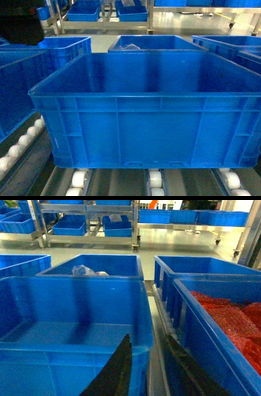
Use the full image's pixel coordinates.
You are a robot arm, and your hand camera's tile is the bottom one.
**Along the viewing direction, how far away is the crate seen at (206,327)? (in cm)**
Close to 28.0 cm.

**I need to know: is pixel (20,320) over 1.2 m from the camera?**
no

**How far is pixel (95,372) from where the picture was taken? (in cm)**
22.5 cm from the camera.

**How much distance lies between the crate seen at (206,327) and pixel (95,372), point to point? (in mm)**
193 mm or so.

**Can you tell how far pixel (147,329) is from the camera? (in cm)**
Roughly 25.7 cm from the viewpoint.

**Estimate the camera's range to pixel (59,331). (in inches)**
Maybe 20.5 in.

